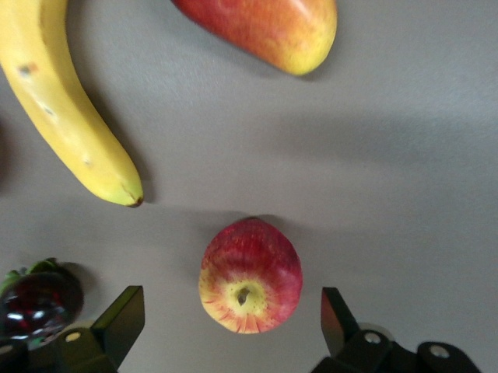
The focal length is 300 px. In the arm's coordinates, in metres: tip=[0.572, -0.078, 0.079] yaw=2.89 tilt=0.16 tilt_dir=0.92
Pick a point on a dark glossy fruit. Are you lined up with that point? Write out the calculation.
Dark glossy fruit: at (35, 304)
Spot straight below the gripper: (236, 283)
Gap right in the image ≈ -0.156 m
Gap up in the image ≈ -0.036 m
Image right, in the arm's axes = (cos(yaw), sin(yaw)) = (cos(2.89), sin(2.89)) = (-0.969, 0.249)
Image up, in the arm's axes = (-sin(yaw), cos(yaw)) = (-0.249, -0.969)
Move = gap right × image right + gap up × image up = -0.156 × (-0.969, 0.249) + (-0.036) × (-0.249, -0.969) = (0.160, -0.004) m
New position = tip + move = (0.572, -0.078) + (0.160, -0.004) = (0.732, -0.082) m
Length of the move = √(0.160² + (-0.004)²) = 0.160 m
Lined up (within 0.02 m)? 0.160 ≥ 0.02, so no
